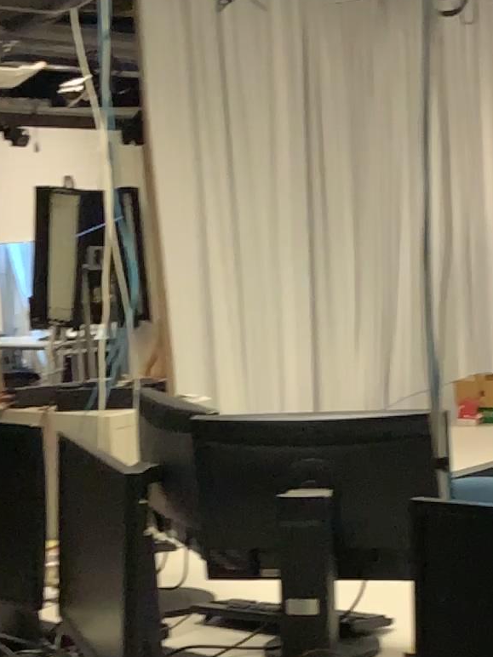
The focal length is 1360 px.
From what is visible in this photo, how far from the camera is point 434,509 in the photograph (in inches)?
71.0

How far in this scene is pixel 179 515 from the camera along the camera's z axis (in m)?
2.91

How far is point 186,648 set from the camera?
2756 mm

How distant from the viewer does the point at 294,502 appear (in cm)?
274
